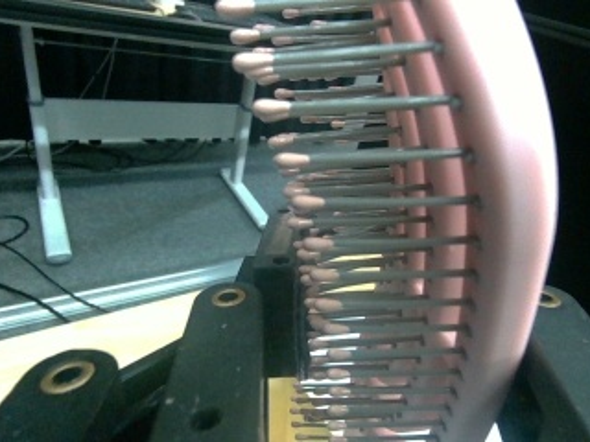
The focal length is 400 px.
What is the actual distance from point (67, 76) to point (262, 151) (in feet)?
3.35

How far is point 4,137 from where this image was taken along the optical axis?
5.339 feet

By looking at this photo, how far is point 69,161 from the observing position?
71.45 inches

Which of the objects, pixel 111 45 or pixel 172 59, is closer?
pixel 111 45

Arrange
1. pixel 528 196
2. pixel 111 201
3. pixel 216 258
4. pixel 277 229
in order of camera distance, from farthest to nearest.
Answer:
pixel 111 201
pixel 216 258
pixel 277 229
pixel 528 196

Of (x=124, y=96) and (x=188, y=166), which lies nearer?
(x=124, y=96)

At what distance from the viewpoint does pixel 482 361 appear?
6.3 cm

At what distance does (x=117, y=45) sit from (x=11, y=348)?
144.0 cm

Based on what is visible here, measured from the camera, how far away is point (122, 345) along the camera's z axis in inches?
16.38

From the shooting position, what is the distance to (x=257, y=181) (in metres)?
2.00

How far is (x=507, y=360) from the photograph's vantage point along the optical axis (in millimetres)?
62

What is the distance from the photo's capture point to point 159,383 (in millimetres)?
68

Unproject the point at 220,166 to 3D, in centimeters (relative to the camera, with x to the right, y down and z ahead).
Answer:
(-37.2, -27.5, 205.6)

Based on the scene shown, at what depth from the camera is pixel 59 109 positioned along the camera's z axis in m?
1.42

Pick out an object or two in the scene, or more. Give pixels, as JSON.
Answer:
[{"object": "bristles", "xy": [367, 229]}]

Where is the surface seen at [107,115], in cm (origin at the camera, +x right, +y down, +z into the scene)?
(-68.1, -38.8, 151.2)

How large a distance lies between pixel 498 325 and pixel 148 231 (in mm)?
1591

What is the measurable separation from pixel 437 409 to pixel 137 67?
5.836ft
